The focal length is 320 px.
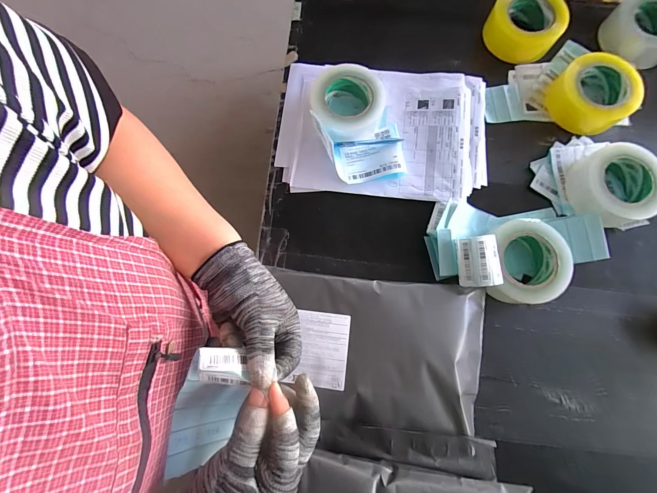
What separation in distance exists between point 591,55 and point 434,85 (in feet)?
0.823

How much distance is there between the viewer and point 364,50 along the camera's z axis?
71.7 centimetres

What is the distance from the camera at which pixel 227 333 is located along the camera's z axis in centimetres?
30.8

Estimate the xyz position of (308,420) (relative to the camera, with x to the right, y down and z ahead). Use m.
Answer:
(-0.019, 0.159, 0.286)

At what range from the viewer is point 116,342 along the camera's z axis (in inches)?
8.68

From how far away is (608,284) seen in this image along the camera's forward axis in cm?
52.3

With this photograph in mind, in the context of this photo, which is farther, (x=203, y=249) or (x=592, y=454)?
(x=592, y=454)

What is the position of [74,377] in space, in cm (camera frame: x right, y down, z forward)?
(-16.5, 8.5, 19.9)

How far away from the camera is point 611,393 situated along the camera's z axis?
0.492 meters

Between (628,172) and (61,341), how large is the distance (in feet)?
2.491

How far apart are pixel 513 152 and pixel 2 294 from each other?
2.213ft

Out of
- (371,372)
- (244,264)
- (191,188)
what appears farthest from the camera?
(371,372)

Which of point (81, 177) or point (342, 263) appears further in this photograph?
point (342, 263)

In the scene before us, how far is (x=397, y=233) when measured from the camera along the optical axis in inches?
20.82

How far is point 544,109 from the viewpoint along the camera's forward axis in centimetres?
58.0

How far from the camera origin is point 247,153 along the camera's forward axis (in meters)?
1.571

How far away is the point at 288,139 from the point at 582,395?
2.051ft

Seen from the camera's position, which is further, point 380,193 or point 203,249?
point 380,193

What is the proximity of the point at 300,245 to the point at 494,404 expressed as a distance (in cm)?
38.3

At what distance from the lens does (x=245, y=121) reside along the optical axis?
1.595m

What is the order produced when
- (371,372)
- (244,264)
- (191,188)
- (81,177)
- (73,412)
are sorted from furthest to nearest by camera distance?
(371,372), (191,188), (244,264), (81,177), (73,412)

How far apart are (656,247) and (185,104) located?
1.839m

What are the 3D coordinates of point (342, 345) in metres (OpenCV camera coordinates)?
(0.019, 0.137, 0.438)
